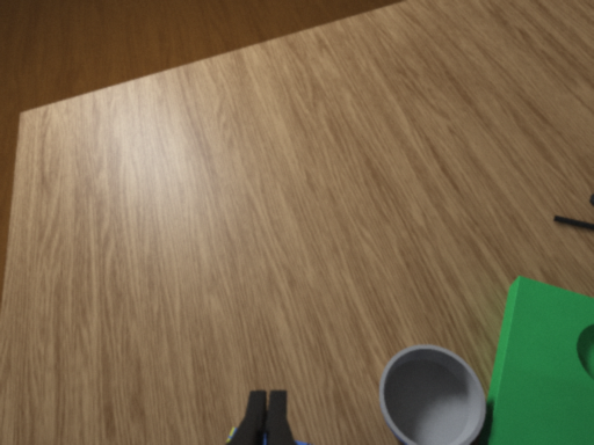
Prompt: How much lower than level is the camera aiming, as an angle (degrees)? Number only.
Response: 58

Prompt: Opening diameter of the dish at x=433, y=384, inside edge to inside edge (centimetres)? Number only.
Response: 7.1

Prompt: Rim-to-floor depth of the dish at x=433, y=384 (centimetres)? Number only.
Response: 2.9

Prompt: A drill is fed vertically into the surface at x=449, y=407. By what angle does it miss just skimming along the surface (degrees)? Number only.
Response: 90

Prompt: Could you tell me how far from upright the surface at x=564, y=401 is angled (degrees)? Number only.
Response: 90

